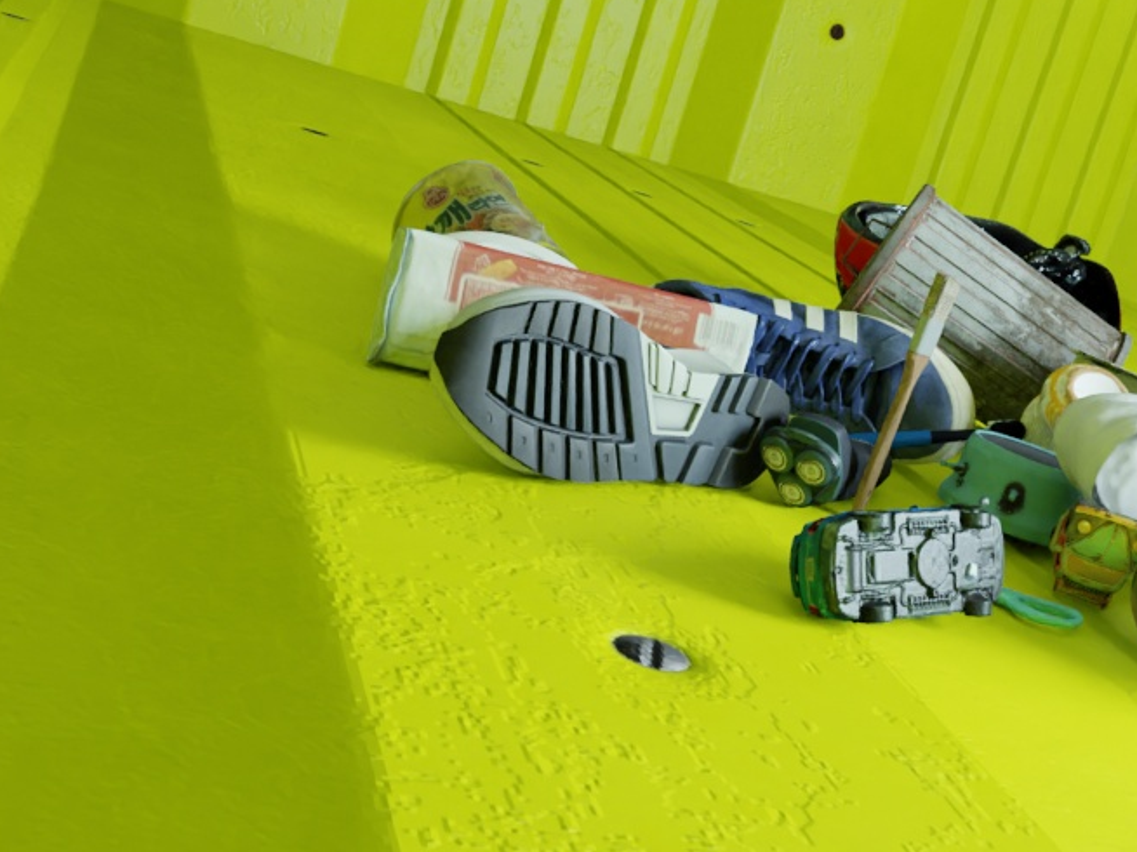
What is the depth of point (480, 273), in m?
0.91
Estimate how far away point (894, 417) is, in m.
0.87
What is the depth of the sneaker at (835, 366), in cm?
102.6
